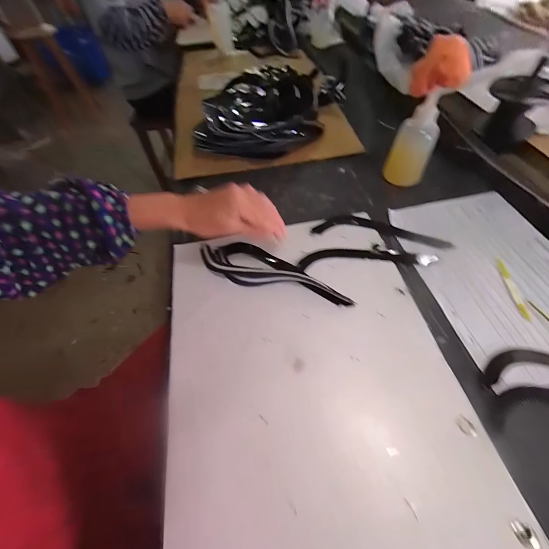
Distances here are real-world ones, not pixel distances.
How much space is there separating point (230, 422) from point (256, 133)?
1.558 feet

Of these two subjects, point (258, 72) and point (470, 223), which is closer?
point (470, 223)

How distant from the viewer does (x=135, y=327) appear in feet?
4.071

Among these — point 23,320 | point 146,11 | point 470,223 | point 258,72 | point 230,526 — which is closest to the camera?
point 230,526

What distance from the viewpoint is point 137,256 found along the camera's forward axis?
149.2cm

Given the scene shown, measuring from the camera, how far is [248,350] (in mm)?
329

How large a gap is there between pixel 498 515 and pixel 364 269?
27.3cm

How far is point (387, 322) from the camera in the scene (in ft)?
1.085

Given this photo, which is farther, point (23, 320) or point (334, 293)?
point (23, 320)

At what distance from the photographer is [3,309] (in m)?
1.310

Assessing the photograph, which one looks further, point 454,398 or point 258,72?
point 258,72

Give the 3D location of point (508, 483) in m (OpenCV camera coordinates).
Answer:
(0.213, 0.191, 0.242)

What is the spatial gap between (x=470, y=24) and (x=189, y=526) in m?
1.527

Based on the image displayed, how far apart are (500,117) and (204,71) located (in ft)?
2.706

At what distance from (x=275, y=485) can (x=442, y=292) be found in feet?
1.025

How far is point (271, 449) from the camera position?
0.308 meters

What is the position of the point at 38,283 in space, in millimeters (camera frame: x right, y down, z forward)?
(-288, 11, 325)

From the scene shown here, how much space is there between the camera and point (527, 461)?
9.79 inches

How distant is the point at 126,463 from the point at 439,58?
0.741 meters

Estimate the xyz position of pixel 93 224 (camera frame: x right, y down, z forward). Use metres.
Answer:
(-0.206, -0.056, 0.301)

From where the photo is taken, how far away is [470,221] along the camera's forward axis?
16.52 inches

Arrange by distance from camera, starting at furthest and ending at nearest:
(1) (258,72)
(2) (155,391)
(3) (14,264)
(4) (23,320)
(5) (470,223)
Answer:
1. (4) (23,320)
2. (1) (258,72)
3. (2) (155,391)
4. (5) (470,223)
5. (3) (14,264)

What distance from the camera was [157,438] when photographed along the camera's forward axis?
18.00 inches
